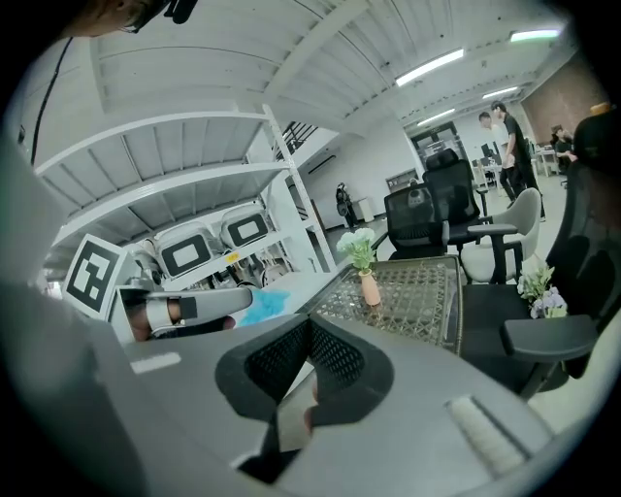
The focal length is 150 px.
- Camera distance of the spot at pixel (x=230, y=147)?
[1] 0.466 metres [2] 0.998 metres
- [2]
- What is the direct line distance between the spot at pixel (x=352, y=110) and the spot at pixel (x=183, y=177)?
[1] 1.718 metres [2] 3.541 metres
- [2]
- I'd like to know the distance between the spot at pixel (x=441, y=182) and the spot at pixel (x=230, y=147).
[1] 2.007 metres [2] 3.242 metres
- [1]
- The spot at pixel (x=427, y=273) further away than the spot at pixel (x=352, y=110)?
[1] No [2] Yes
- [1]
